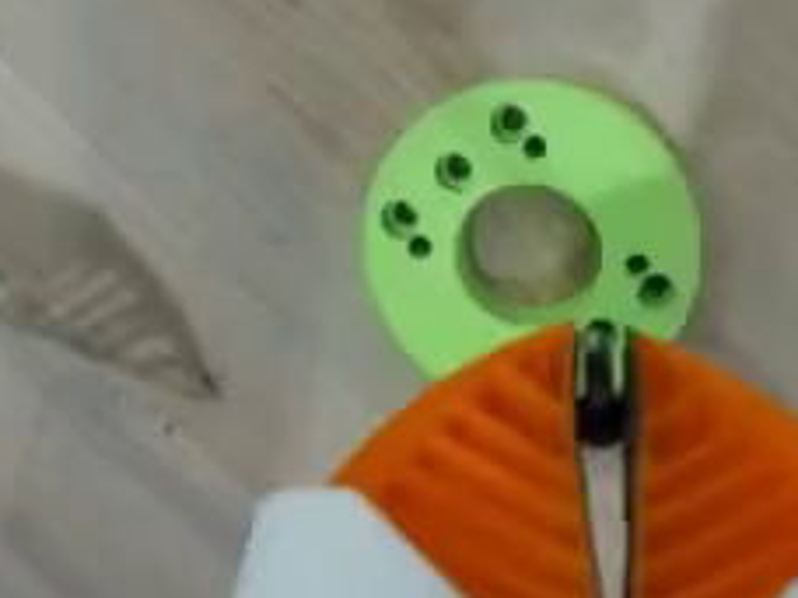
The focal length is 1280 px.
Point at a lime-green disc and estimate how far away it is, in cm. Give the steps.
Location: (554, 134)
Opposite edges: (361, 246), (689, 191)
Size in the image = sqrt((689 - 361)**2 + (246 - 191)**2) = 333 px
True size ~ 8.8 cm
Depth = focal length * true size / size in the image = 1280 * 8.8 / 333 = 33.8 cm
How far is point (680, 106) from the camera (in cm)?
34.0
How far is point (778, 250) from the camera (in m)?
0.350
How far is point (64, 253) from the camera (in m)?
0.361
